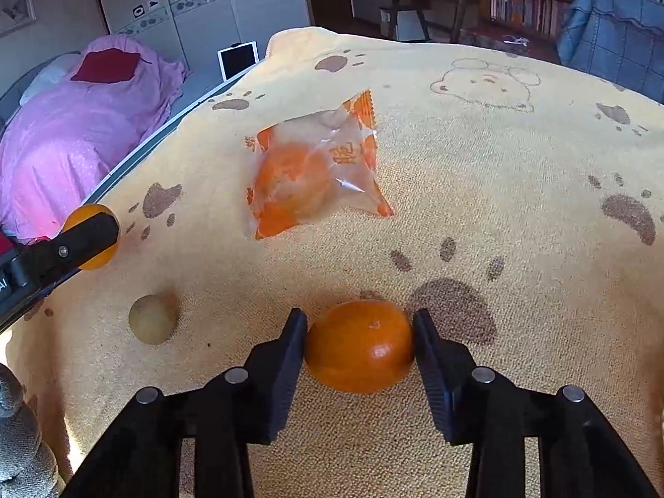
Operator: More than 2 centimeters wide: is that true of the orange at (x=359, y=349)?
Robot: Yes.
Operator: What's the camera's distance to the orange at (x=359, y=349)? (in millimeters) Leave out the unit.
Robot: 100
